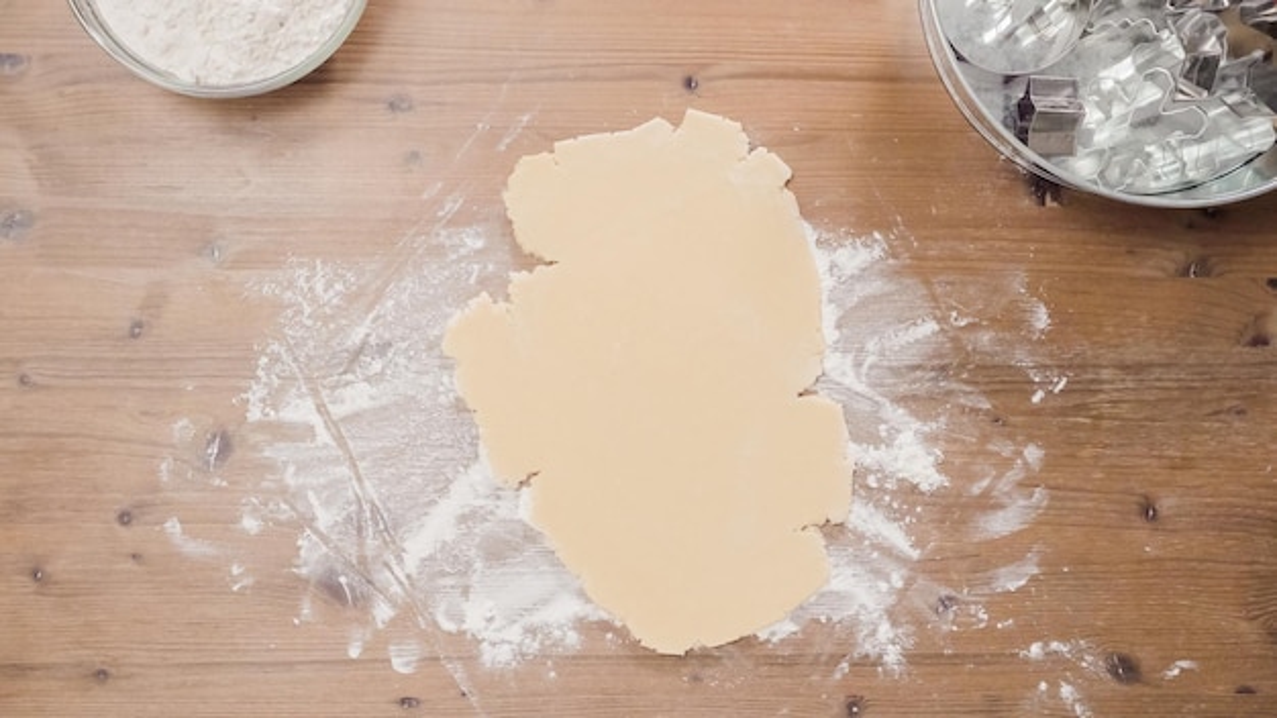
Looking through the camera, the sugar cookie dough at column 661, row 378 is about 1.088 m away.
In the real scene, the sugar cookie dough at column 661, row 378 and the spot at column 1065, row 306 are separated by 0.260 m, point to point.
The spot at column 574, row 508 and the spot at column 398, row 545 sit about 0.112 m from each other.
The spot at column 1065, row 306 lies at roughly 1.114 m from the camera.
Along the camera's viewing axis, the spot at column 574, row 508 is 1.083 m out.
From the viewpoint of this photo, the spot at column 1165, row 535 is 1.112 m away.
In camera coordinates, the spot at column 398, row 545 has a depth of 1.092 m.
